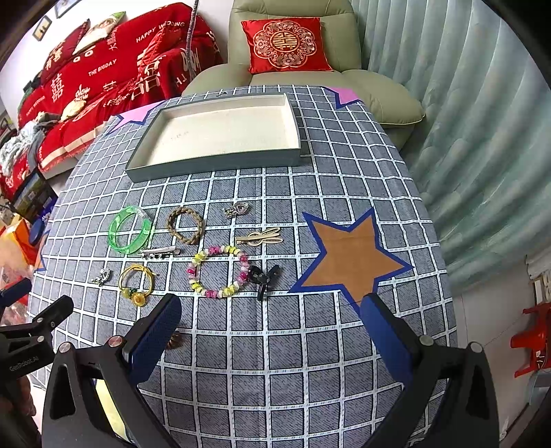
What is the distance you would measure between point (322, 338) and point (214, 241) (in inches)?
6.55

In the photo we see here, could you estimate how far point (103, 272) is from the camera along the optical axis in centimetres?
22.8

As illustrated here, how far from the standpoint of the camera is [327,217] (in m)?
0.265

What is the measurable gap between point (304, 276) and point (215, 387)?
0.156m

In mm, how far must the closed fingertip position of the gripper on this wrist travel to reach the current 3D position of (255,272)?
93

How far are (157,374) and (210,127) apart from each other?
41.1 centimetres

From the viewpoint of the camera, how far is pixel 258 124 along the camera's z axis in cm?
36.2

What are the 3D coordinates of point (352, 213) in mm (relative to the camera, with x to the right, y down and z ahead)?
(109, -30, 267)

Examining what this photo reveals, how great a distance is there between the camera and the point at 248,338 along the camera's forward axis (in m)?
0.199

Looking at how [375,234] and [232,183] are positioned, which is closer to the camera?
[375,234]

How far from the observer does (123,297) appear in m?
0.216

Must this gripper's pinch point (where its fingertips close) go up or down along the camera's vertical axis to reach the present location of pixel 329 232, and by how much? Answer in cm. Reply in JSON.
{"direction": "up", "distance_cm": 4.0}

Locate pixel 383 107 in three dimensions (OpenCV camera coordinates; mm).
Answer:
(420, -475, 594)

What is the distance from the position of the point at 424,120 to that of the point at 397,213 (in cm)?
71.8

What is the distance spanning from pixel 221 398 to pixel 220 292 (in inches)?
4.61

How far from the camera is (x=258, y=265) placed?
236mm

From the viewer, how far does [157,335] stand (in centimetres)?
8.0

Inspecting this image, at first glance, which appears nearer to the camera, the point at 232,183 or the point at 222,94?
the point at 232,183

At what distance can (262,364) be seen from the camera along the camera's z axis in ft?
0.609

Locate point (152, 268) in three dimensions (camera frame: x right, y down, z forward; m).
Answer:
(-0.147, 0.042, 0.235)

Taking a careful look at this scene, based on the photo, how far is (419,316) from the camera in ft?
0.654

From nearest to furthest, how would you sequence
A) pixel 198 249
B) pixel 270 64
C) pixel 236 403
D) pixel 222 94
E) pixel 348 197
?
pixel 236 403 < pixel 198 249 < pixel 348 197 < pixel 222 94 < pixel 270 64

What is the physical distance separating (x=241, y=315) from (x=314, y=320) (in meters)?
0.077

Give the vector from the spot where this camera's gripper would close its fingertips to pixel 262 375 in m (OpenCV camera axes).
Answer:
(-0.008, 0.104, 0.050)

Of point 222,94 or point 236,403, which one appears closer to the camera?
point 236,403

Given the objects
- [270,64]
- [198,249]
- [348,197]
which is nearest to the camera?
[198,249]

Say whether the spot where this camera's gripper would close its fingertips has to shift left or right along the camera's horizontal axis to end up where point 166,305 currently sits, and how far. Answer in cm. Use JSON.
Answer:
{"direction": "left", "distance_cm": 5.3}
